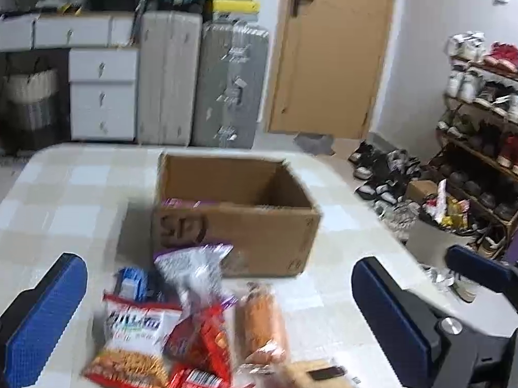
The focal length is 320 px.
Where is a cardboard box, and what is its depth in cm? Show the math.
Location: (277, 233)
Edges: (154, 208), (318, 224)
Apparent span = sqrt((318 - 154)^2 + (224 - 208)^2) = 165 px
Real span: about 24.2 cm
Distance = focal length * real span / apparent span = 320 * 24.2 / 165 = 46.9 cm
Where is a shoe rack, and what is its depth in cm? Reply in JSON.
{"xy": [492, 163], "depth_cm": 135.4}
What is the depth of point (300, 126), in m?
2.725
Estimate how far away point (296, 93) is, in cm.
256.4
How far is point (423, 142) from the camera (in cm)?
222.4
